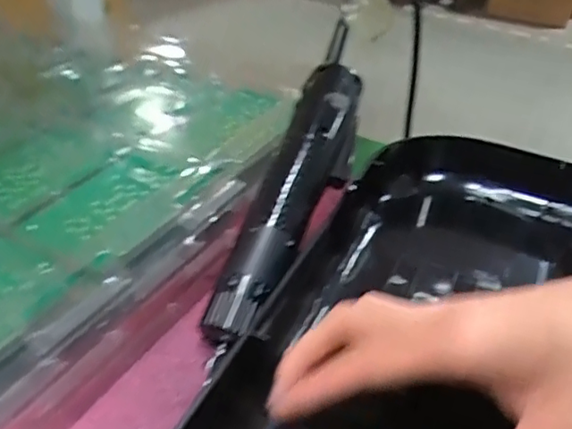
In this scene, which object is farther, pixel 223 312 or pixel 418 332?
pixel 223 312

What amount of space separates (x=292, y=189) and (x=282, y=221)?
0.070ft

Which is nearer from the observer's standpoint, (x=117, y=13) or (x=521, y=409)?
(x=521, y=409)

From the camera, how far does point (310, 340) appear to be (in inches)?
10.78

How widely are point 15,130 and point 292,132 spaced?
0.192m

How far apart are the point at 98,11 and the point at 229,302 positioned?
0.416 metres

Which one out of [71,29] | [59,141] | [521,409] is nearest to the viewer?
[521,409]

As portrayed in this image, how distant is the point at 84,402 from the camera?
0.919 feet

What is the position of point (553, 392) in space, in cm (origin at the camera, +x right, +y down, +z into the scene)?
(10.2, 6.8, 22.8)

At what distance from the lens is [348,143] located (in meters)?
0.378

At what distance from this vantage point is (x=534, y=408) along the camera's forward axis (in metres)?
0.228

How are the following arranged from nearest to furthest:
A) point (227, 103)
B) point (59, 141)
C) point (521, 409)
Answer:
point (521, 409)
point (59, 141)
point (227, 103)

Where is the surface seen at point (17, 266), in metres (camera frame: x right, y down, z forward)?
(-0.130, 0.025, 0.289)

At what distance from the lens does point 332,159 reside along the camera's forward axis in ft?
1.182

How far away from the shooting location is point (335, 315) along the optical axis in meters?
0.273

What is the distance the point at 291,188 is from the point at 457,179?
0.496 feet

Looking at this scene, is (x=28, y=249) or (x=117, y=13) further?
(x=117, y=13)

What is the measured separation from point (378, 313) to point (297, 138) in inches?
5.16

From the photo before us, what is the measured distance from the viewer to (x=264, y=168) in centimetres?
35.9

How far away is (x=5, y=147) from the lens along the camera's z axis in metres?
0.390

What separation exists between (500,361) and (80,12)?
52.1 centimetres

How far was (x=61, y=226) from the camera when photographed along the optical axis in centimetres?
32.5

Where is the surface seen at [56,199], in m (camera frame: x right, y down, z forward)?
(-0.131, -0.008, 0.343)
